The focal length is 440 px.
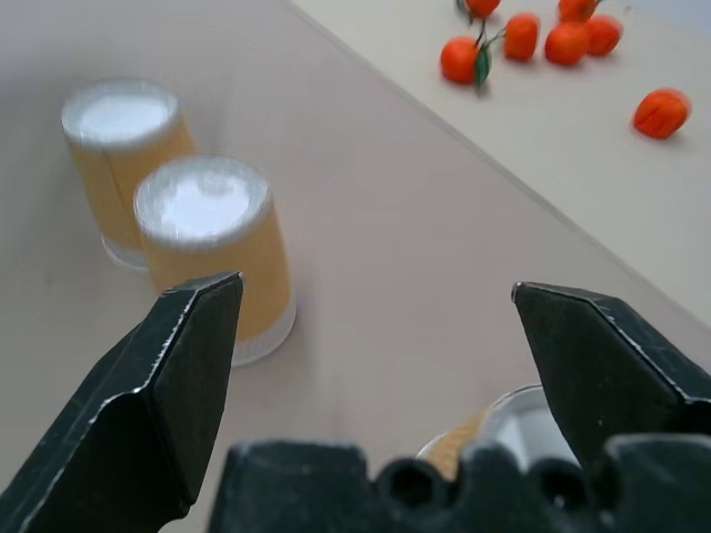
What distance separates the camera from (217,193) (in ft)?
0.608

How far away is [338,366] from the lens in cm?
22.8

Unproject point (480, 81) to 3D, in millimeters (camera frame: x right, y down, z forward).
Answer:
(122, -171, 406)

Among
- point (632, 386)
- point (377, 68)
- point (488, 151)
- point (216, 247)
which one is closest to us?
point (632, 386)

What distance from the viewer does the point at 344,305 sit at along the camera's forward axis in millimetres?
251

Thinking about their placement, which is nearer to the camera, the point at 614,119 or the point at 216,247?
the point at 216,247

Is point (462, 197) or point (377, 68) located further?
point (377, 68)

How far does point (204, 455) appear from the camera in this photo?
0.238ft

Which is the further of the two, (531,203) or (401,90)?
(401,90)

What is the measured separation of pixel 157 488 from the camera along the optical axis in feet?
0.204

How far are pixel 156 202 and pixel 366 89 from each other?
274 mm

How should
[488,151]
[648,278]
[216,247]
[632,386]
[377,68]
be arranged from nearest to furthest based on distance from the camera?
[632,386] < [216,247] < [648,278] < [488,151] < [377,68]

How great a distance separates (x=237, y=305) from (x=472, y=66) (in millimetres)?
390

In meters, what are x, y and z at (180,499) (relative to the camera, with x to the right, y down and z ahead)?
(-0.026, 0.036, 0.066)

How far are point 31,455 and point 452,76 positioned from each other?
432 mm

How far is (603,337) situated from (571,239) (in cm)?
25.3

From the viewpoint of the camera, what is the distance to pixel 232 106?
367 millimetres

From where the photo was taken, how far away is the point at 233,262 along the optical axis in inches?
7.28

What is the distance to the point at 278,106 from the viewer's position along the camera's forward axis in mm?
372

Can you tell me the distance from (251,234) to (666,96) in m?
0.392

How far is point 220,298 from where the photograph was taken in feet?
0.278

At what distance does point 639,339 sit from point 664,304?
251mm

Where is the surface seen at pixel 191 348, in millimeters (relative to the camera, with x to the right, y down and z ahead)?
(-25, 13, 69)
